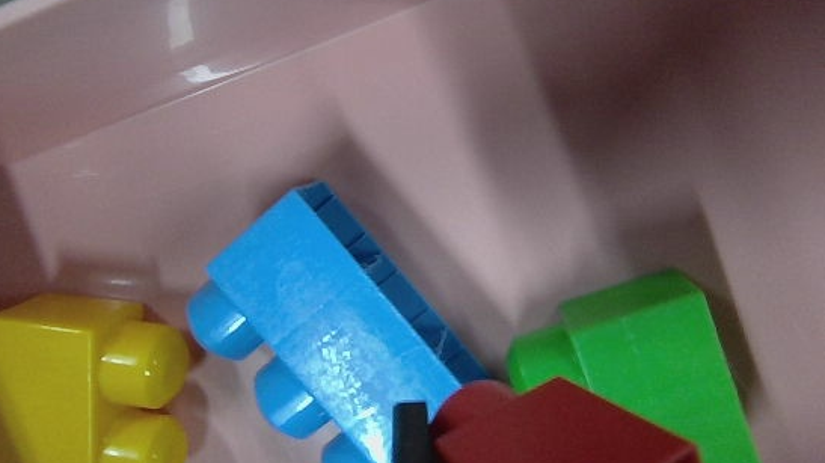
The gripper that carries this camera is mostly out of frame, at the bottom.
(1) Figure out whether the red block located at (567,450) lies left or right of the hand.
Solution: Right.
